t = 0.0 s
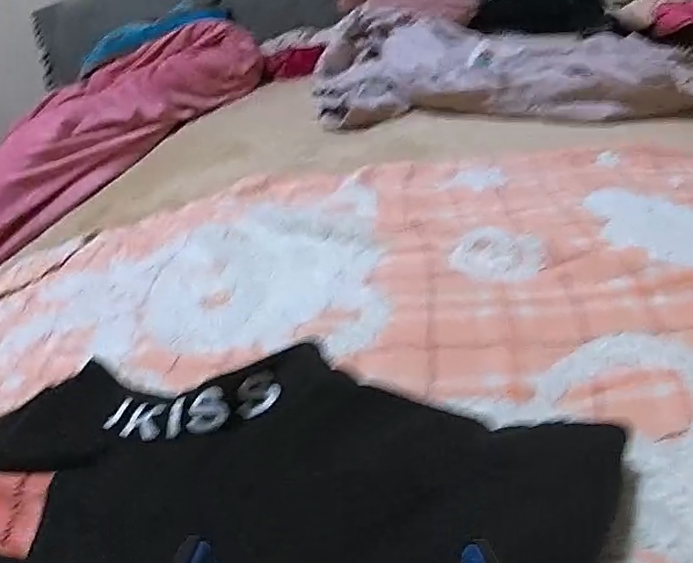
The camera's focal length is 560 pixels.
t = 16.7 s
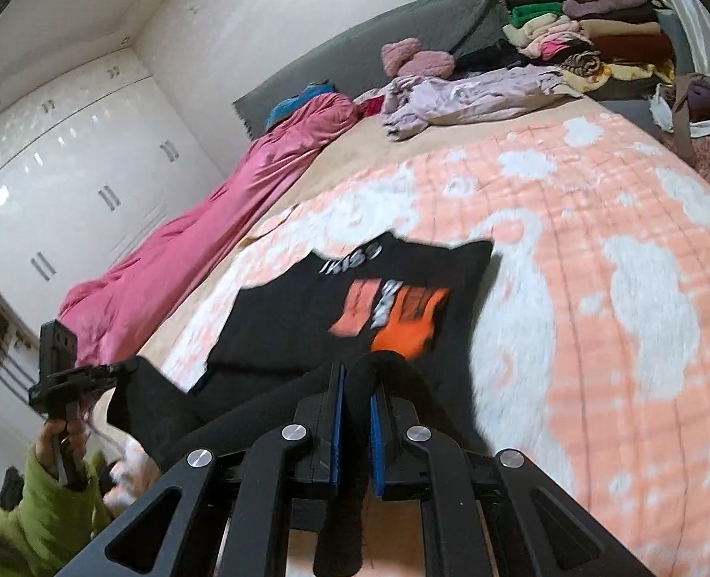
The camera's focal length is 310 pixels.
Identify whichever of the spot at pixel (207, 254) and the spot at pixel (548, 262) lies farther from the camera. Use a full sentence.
As for the spot at pixel (207, 254) and the spot at pixel (548, 262), the farther away is the spot at pixel (207, 254).
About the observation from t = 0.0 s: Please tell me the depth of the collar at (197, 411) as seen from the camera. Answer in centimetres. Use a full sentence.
The camera sees the collar at (197, 411) at a depth of 24.6 centimetres.
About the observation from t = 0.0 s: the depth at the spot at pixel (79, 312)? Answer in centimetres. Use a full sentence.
Along the camera's viewing axis, the spot at pixel (79, 312) is 44.3 centimetres out.
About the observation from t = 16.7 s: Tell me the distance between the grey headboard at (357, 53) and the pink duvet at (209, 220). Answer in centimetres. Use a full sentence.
As the crow flies, the grey headboard at (357, 53) to the pink duvet at (209, 220) is 157.7 centimetres.
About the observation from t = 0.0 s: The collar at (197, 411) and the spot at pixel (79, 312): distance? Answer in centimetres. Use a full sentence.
distance from the collar at (197, 411) to the spot at pixel (79, 312) is roughly 25.7 centimetres
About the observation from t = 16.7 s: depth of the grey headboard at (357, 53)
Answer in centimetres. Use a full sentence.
The z-distance from the camera to the grey headboard at (357, 53) is 158.2 centimetres.
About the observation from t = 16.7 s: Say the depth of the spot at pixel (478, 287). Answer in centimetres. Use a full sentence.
Looking through the camera, the spot at pixel (478, 287) is about 27.2 centimetres away.
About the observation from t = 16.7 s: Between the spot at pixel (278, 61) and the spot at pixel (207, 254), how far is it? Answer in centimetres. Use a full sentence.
A string stretched from the spot at pixel (207, 254) to the spot at pixel (278, 61) would measure 195.6 centimetres.
